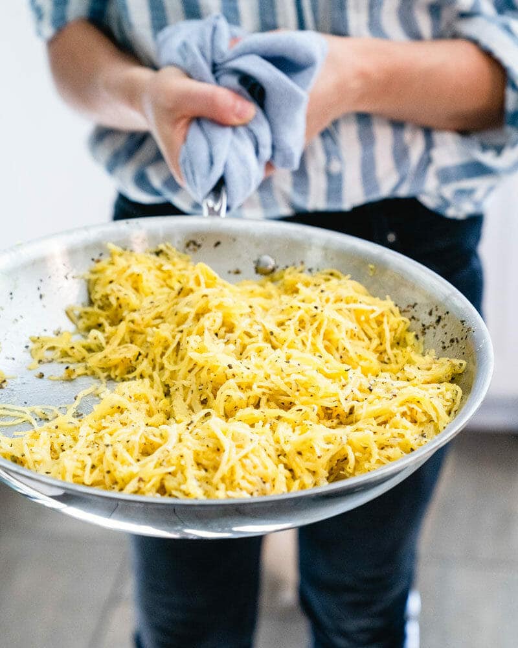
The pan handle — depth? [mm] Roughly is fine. 920 millimeters
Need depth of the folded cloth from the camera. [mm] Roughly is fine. 913 millimeters
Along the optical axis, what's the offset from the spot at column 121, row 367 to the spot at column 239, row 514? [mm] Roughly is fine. -160 millimeters
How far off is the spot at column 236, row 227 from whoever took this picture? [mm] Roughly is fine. 945 millimeters
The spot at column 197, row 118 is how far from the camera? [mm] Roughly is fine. 907 millimeters
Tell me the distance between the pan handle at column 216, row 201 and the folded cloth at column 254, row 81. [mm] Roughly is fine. 102 millimeters
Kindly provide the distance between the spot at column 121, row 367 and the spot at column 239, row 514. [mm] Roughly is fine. 203 millimeters
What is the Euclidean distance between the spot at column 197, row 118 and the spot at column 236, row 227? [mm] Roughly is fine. 98 millimeters
